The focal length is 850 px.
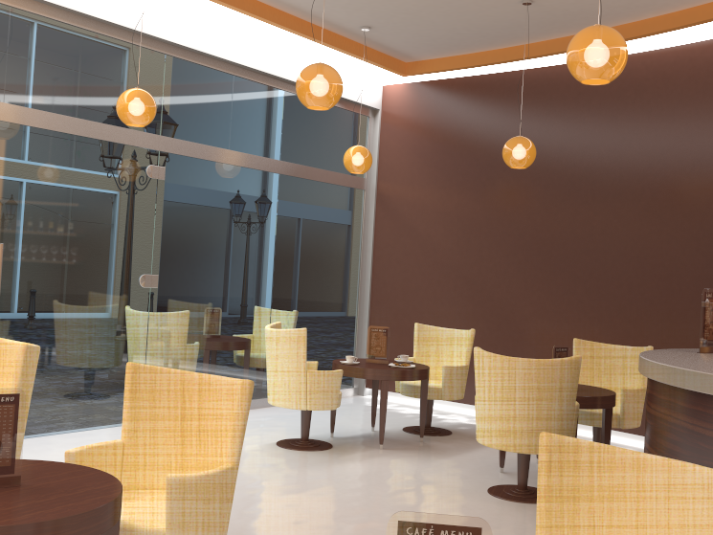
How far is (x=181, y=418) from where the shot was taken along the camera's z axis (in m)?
3.84

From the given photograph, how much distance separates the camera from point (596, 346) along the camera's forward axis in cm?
757

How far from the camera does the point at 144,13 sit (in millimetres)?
7462

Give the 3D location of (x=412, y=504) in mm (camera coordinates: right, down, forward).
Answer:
(366, 1541, 5552)

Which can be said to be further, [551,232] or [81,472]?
[551,232]

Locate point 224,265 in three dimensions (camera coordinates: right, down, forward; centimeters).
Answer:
(-132, -2, 850)

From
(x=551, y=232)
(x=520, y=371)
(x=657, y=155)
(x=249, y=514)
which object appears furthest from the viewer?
(x=551, y=232)

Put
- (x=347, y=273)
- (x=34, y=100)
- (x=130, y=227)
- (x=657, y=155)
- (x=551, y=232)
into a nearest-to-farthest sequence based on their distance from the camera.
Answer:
(x=34, y=100) < (x=130, y=227) < (x=657, y=155) < (x=551, y=232) < (x=347, y=273)

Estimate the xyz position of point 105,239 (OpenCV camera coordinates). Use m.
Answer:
(-2.18, -0.24, 7.35)

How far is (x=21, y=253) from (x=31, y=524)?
4.59 metres

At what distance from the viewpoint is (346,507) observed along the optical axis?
5.39m

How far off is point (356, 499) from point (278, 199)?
13.9ft

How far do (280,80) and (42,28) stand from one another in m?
2.84

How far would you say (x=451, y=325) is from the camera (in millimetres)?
9652

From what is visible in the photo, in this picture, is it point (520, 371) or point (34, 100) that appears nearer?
point (520, 371)

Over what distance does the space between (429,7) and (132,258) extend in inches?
141

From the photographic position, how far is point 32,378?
4484 millimetres

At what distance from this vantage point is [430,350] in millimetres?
8553

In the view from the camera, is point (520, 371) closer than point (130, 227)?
Yes

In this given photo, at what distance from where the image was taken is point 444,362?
8.49 meters

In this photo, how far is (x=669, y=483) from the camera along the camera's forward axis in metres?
2.50

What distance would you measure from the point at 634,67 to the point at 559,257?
6.66 feet

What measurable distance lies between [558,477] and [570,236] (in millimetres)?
6389
